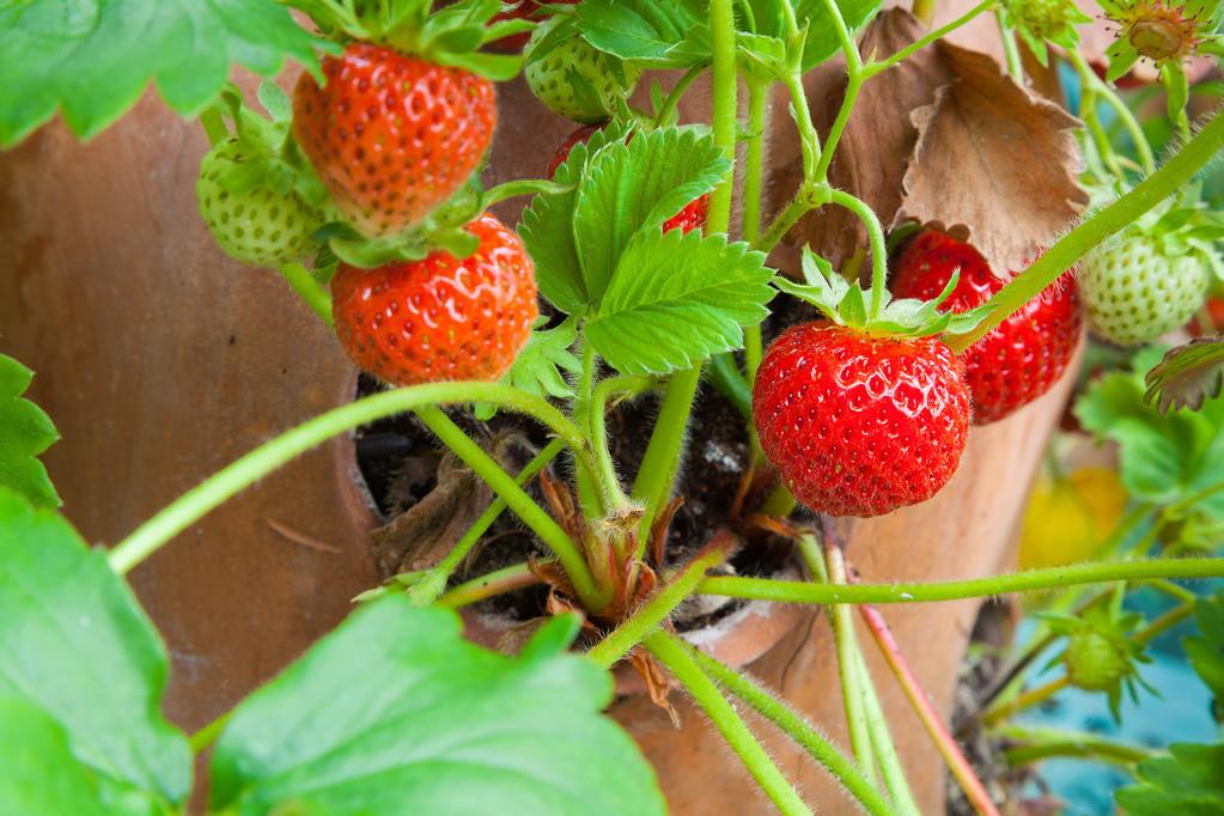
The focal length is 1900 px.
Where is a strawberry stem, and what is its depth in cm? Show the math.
Position in the image: (328, 430)
Endpoints: (111, 550), (560, 412)
Apparent size = sqrt((560 - 111)**2 + (550 - 412)**2) = 470 px
Real size ~ 6.2 cm
Depth = focal length * real size / apparent size = 1900 * 6.2 / 470 = 25.1 cm
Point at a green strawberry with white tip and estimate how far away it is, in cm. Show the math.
Position in the image: (253, 212)
Endpoints: (200, 165), (302, 257)
Apparent size = sqrt((302 - 200)**2 + (257 - 165)**2) = 137 px
Real size ~ 2.0 cm
Depth = focal length * real size / apparent size = 1900 * 2.0 / 137 = 27.7 cm
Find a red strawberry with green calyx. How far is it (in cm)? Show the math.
Position in the image: (863, 399)
Endpoints: (823, 262), (875, 513)
Apparent size = sqrt((875 - 823)**2 + (513 - 262)**2) = 256 px
Real size ~ 4.2 cm
Depth = focal length * real size / apparent size = 1900 * 4.2 / 256 = 31.2 cm
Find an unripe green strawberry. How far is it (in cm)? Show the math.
Position in the image: (1140, 287)
Endpoints: (1083, 296), (1210, 276)
Apparent size = sqrt((1210 - 1083)**2 + (296 - 276)**2) = 129 px
Real size ~ 2.4 cm
Depth = focal length * real size / apparent size = 1900 * 2.4 / 129 = 35.3 cm
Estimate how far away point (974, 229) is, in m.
0.34
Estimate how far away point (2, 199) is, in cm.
36.3
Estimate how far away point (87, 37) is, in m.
0.26
